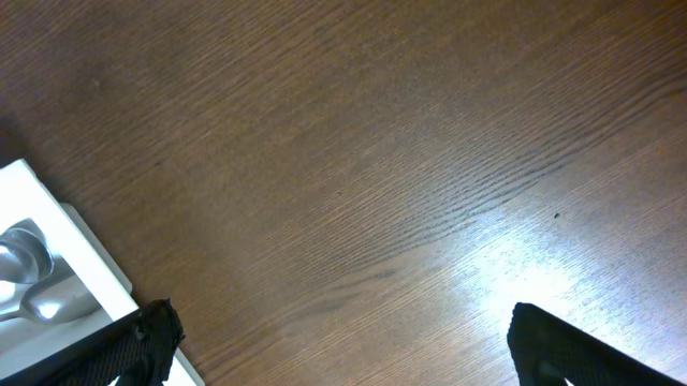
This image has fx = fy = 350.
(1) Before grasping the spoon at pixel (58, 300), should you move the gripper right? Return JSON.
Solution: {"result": false}
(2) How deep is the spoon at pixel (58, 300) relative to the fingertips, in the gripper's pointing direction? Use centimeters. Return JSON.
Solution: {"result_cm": 12.0}
